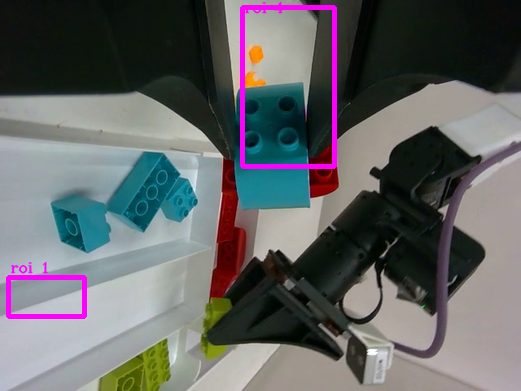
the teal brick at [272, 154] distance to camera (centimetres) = 13.3
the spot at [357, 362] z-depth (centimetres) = 31.3
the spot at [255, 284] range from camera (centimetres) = 32.0
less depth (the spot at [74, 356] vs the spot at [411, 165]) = spot at [74, 356]
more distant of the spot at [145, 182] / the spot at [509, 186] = spot at [509, 186]
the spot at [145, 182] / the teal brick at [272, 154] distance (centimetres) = 17.3
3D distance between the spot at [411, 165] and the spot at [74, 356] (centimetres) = 34.0
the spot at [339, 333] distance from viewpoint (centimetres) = 29.3
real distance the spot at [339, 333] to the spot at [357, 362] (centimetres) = 4.9
